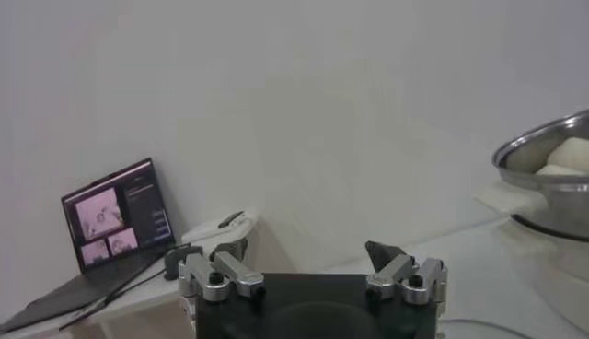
**Question:** What's the distance between pixel [518, 75] and the laptop @ [110, 216]?
Options: 42.9 inches | 14.5 inches | 24.9 inches | 73.7 inches
**Answer:** 42.9 inches

**Question:** Which is further into the scene, pixel [560, 96] or the laptop @ [110, 216]?
Options: the laptop @ [110, 216] | pixel [560, 96]
**Answer:** the laptop @ [110, 216]

**Question:** What depth does the camera see pixel [497, 33] at?
Options: 24.3 inches | 58.7 inches | 37.8 inches
**Answer:** 24.3 inches

